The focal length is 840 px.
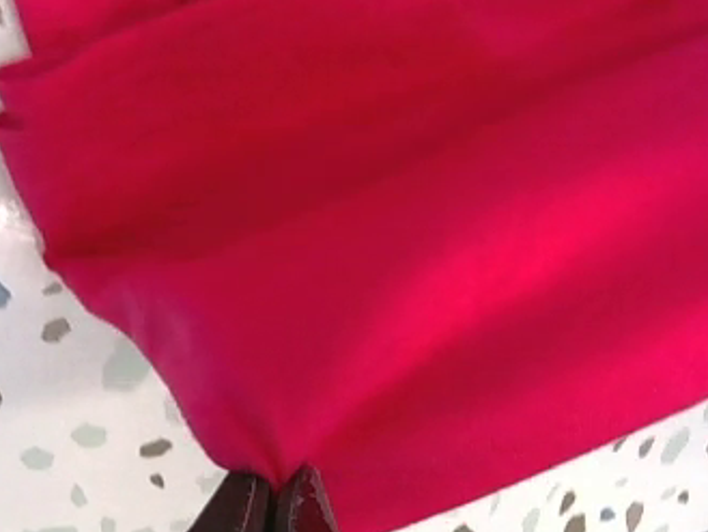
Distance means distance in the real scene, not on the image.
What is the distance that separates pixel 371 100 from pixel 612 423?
124 mm

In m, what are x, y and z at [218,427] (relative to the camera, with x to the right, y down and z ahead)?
(-0.024, 0.029, 0.147)

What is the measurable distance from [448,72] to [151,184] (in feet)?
0.318

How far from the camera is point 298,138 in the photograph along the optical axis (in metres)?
0.240

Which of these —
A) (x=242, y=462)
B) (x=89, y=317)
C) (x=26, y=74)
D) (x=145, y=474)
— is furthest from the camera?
(x=145, y=474)

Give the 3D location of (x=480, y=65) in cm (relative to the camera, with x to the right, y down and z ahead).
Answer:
(3.9, -6.1, 26.5)

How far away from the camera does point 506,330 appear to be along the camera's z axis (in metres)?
0.160

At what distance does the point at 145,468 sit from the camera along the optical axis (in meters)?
0.262

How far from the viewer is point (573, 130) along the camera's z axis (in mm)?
175

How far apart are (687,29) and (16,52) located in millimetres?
210

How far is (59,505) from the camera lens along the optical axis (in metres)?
0.251

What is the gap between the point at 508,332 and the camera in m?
0.160

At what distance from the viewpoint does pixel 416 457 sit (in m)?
0.150

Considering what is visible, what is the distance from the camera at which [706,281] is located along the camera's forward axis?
0.165 m

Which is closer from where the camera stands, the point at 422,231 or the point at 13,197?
the point at 422,231

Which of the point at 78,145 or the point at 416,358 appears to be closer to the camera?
the point at 416,358

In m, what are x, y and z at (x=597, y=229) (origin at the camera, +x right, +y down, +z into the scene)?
(0.048, -0.007, 0.168)

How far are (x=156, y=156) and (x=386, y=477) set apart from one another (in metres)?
0.115

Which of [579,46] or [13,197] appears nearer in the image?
[13,197]

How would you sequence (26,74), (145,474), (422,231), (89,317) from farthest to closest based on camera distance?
(145,474), (89,317), (26,74), (422,231)

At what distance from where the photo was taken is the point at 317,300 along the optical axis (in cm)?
15.8

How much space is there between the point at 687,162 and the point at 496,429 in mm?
68

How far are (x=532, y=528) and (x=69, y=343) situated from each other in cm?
23.5
